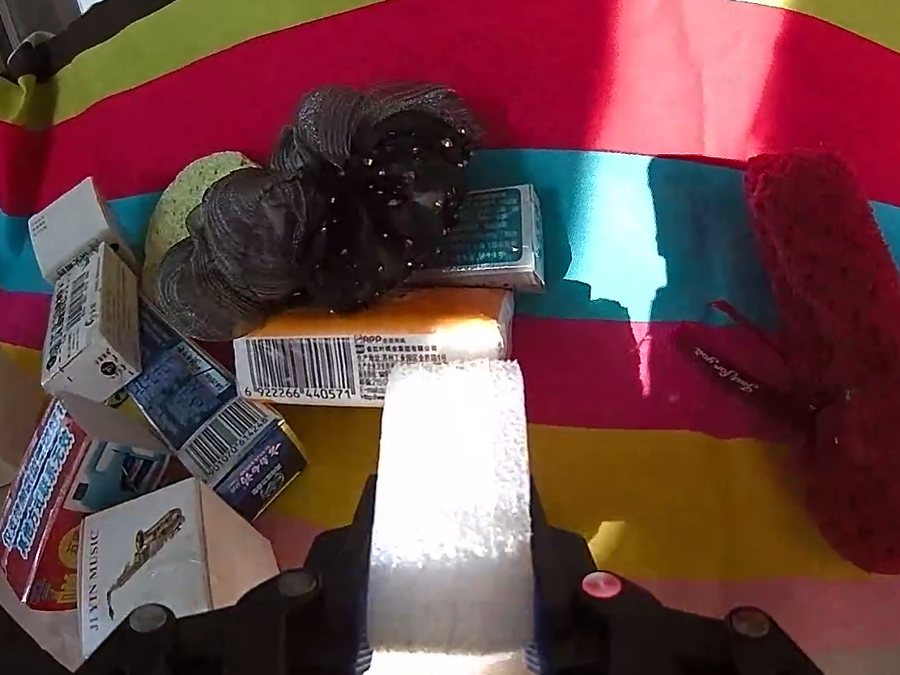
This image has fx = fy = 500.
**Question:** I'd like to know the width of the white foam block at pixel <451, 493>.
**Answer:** Side to side, the width of the white foam block at pixel <451, 493> is about 3.0 centimeters.

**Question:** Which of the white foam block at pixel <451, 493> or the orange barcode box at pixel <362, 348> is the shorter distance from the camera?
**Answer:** Between the white foam block at pixel <451, 493> and the orange barcode box at pixel <362, 348>, the one closer to the camera is the white foam block.

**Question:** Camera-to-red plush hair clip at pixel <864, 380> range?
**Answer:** As far as I can tell, the red plush hair clip at pixel <864, 380> is 8.8 centimeters from the camera.

